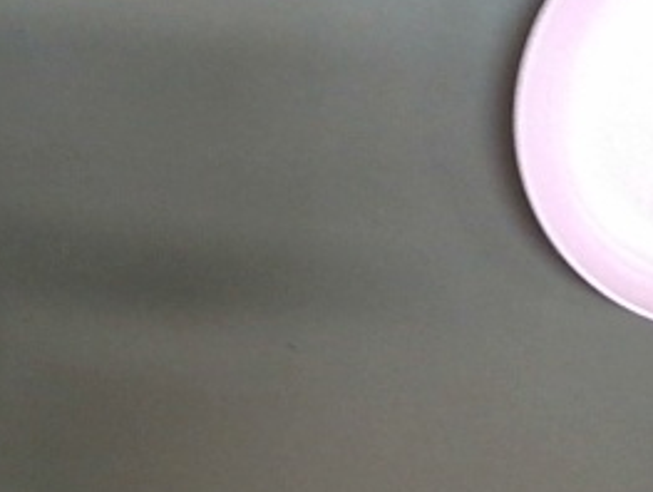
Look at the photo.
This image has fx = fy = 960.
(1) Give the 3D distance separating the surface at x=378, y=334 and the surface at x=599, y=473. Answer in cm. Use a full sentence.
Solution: A string stretched from the surface at x=378, y=334 to the surface at x=599, y=473 would measure 13.0 centimetres.
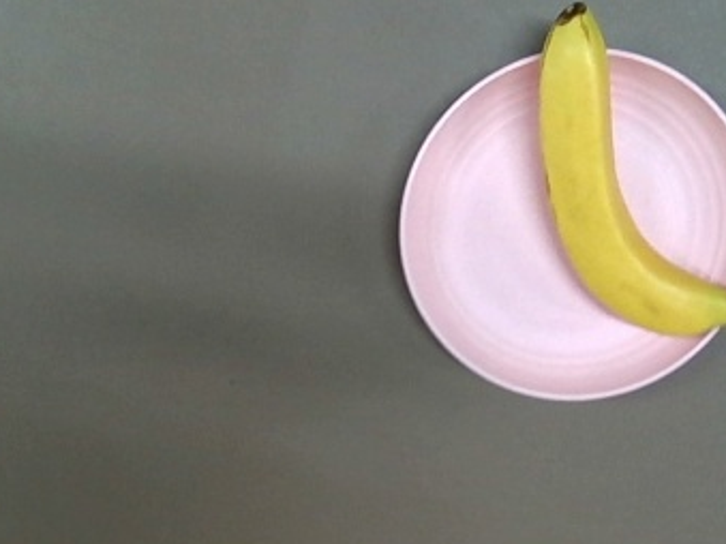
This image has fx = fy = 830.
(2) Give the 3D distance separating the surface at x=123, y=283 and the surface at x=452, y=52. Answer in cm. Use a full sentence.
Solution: A string stretched from the surface at x=123, y=283 to the surface at x=452, y=52 would measure 24.8 centimetres.
